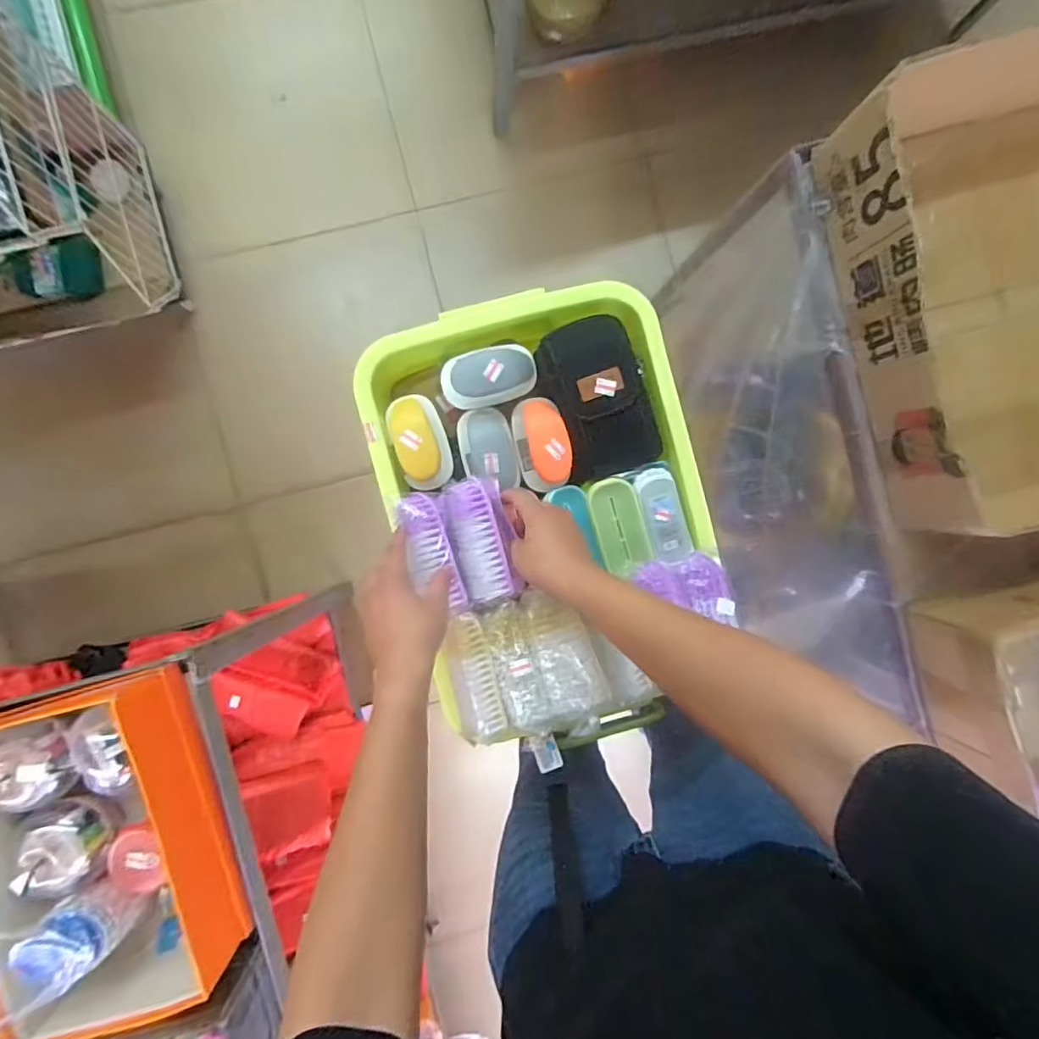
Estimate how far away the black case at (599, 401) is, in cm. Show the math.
Edge pixels: (568, 323), (621, 473)
True size across the view ≈ 19.3 cm
Apparent size = √((621 − 568)² + (473 − 323)²) = 159 px
Focal length ≈ 550 px
Distance = focal length × true size / apparent size = 550 × 19.3 / 159 = 66.8 cm
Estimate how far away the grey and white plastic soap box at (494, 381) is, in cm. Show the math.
Edge pixels: (441, 389), (536, 365)
True size across the view ≈ 11.6 cm
Apparent size = √((536 − 441)² + (389 − 365)²) = 98 px
Distance = focal length × true size / apparent size = 550 × 11.6 / 98 = 65.1 cm
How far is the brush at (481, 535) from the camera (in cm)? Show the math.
Edge pixels: (464, 479), (503, 602)
True size across the view ≈ 14.6 cm
Apparent size = √((503 − 464)² + (602 − 479)²) = 129 px
Distance = focal length × true size / apparent size = 550 × 14.6 / 129 = 62.2 cm
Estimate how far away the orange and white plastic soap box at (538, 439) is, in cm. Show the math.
Edge pixels: (532, 397), (553, 489)
True size across the view ≈ 11.5 cm
Apparent size = √((553 − 532)² + (489 − 397)²) = 94 px
Distance = focal length × true size / apparent size = 550 × 11.5 / 94 = 67.3 cm
